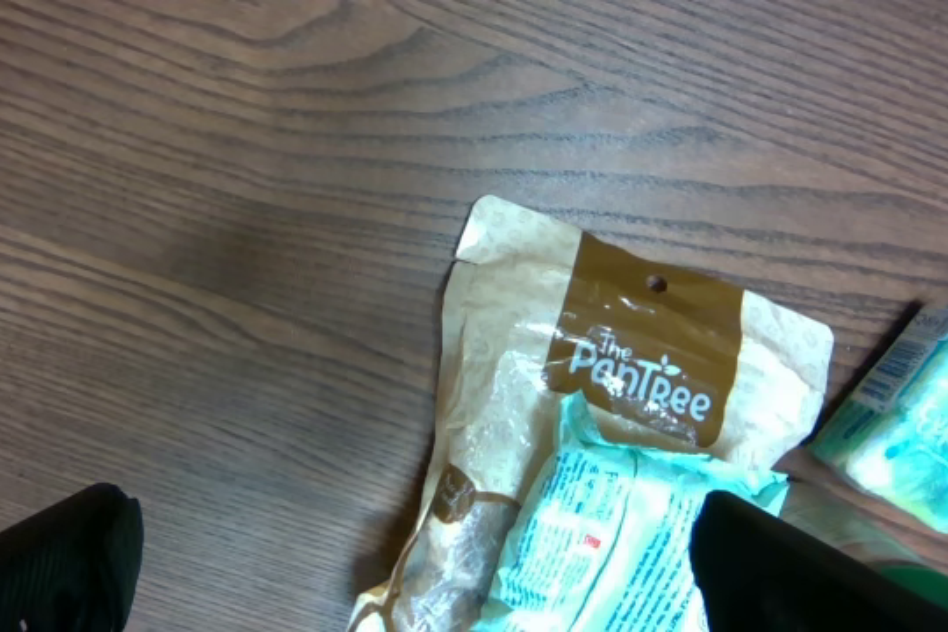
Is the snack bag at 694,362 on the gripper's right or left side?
Right
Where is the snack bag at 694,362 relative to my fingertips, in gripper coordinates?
Right 10.7 cm, down 3.5 cm, forward 11.0 cm
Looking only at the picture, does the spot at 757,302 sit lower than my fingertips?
No
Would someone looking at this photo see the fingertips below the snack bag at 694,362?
Yes
